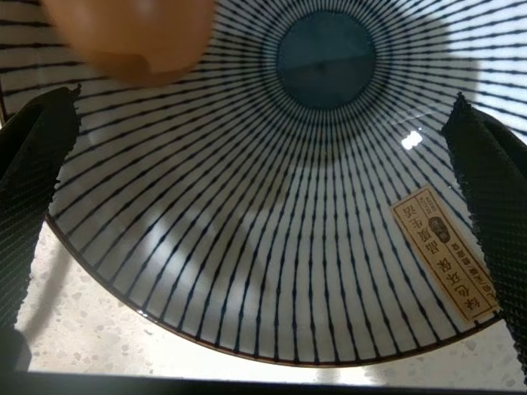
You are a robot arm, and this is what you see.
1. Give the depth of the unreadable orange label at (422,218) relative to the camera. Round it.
0.15 m
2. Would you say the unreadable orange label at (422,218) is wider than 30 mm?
nope
